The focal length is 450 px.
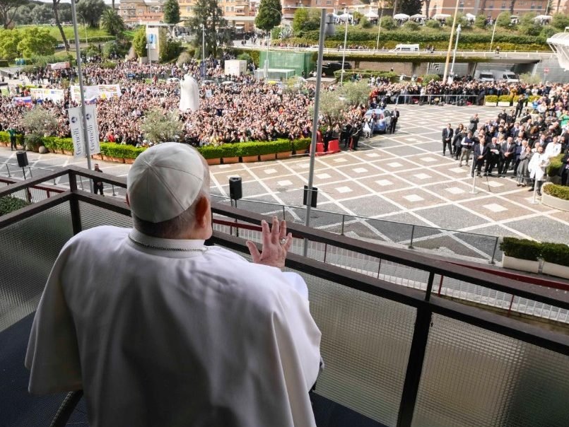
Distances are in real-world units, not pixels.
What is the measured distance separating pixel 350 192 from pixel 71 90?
25.5m

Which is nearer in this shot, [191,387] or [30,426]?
[191,387]

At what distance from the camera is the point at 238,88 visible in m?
33.4

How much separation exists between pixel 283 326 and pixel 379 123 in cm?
2227

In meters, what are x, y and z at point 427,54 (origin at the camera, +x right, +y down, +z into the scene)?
(17.76, -19.75, 53.81)

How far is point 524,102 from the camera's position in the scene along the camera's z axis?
28.7 meters

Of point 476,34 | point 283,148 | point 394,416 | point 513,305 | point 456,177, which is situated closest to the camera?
point 394,416

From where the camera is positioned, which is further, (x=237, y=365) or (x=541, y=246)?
(x=541, y=246)

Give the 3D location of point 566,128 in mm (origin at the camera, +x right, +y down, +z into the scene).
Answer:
(10487, -3179, 16212)

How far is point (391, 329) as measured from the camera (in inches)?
86.6

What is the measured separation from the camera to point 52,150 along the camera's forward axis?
22.6 m

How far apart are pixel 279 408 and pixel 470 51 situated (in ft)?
196

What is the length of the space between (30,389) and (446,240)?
966 cm

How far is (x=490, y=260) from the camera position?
9.52 m

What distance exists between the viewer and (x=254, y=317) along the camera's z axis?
1116 mm

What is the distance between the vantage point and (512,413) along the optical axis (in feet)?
6.75

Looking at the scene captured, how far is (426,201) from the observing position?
44.1ft

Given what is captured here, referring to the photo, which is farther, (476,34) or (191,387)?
(476,34)

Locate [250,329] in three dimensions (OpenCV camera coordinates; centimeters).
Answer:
(-8, 28, 112)

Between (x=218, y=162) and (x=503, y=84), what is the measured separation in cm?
2802

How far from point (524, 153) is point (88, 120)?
14145mm

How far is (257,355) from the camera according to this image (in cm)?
114

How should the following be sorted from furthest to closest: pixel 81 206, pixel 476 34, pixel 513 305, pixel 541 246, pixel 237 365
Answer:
1. pixel 476 34
2. pixel 541 246
3. pixel 513 305
4. pixel 81 206
5. pixel 237 365
